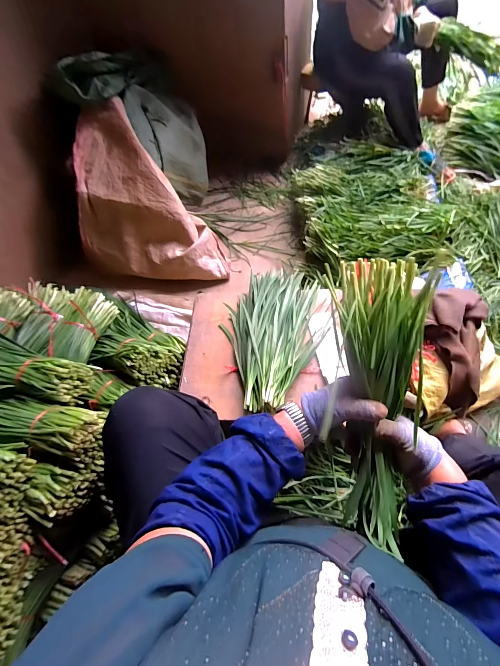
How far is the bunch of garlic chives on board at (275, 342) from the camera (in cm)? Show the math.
Opposite edges: (270, 271), (260, 412)
Real span ~ 34.7 cm
Span in pixels = sqrt((270 - 260)**2 + (412 - 271)**2) = 141 px
Focal length ~ 300 px
Depth = focal length * real span / span in pixels = 300 * 34.7 / 141 = 73.8 cm
